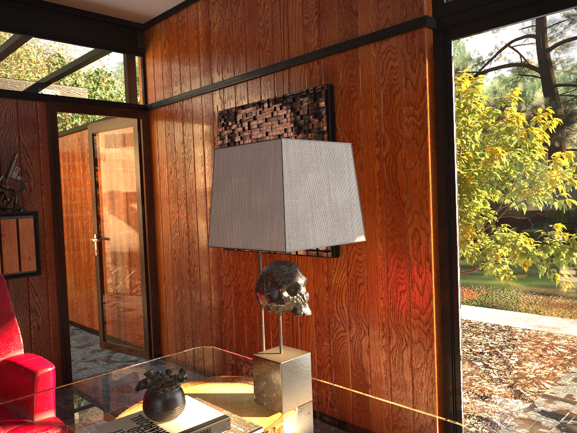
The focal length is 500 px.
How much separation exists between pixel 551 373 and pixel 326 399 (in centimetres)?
103

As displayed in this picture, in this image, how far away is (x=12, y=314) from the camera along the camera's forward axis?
2.05m

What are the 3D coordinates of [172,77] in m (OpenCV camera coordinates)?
(-0.82, -0.99, 3.57)

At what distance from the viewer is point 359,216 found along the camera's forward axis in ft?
4.57

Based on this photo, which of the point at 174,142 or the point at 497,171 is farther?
the point at 174,142

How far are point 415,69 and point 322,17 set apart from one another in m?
0.64

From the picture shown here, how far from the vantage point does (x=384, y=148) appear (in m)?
2.33

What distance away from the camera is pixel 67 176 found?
5026mm

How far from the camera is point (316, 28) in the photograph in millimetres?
2588

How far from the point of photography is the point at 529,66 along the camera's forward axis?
6.35ft

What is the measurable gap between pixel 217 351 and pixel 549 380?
1.29m

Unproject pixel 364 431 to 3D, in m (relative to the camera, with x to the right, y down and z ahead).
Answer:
(0.19, 0.53, 1.24)

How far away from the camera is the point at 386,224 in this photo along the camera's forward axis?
2.35 meters

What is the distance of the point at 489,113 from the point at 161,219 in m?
2.54

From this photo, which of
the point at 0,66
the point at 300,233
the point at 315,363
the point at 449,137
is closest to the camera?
the point at 300,233

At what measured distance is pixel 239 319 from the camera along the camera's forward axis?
318 centimetres

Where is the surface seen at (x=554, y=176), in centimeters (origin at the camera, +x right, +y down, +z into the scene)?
(101, -15, 189)

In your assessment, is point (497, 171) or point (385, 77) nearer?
point (497, 171)

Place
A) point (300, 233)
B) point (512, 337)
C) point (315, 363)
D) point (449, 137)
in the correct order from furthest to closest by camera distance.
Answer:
point (315, 363), point (449, 137), point (512, 337), point (300, 233)

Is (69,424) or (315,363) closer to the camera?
(69,424)

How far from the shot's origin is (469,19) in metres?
2.07

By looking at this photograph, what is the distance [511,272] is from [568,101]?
0.69 m

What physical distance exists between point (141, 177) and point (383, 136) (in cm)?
221
